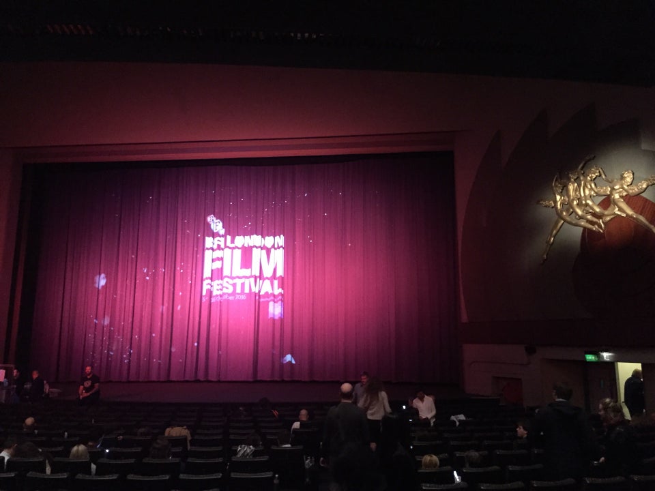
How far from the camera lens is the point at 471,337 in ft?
39.4

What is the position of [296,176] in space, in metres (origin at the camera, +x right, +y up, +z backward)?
(-0.88, 1.96, -14.96)

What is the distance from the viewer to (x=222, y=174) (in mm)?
15203

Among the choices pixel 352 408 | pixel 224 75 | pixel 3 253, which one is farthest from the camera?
pixel 3 253

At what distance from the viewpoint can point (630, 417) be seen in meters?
8.58

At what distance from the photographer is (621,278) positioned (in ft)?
26.1

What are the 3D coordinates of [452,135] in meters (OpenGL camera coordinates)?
(3.04, 2.69, -12.90)

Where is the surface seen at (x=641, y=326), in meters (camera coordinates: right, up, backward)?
(4.40, -1.14, -7.41)

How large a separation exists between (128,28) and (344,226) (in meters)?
8.62

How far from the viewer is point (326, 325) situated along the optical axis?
14117 mm

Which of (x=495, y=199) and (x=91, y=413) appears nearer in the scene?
(x=91, y=413)

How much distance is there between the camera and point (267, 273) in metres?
14.4

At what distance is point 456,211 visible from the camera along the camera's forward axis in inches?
512

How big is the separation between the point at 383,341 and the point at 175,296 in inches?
232

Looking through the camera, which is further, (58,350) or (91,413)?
(58,350)

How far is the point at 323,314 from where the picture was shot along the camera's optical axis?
46.5ft

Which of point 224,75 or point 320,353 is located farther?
point 320,353

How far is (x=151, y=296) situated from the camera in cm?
1475

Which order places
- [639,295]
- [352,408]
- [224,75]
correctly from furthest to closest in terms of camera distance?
1. [224,75]
2. [639,295]
3. [352,408]

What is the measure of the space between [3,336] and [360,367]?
29.6ft

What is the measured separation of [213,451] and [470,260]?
8.89m

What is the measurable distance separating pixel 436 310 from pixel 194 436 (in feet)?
29.5

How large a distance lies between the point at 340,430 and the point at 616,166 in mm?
6972
